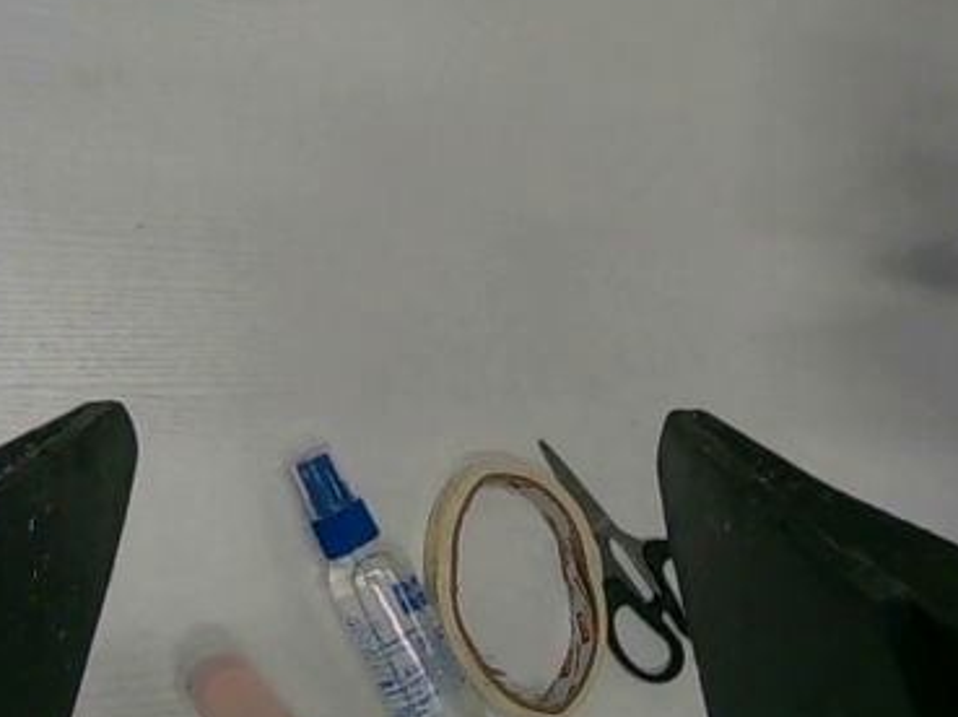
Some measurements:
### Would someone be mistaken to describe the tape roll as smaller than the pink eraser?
yes

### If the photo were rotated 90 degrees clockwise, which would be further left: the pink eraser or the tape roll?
the pink eraser

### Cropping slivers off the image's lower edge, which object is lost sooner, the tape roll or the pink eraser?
the pink eraser

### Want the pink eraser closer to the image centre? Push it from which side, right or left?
left

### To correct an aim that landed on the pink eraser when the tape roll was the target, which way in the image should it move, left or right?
right

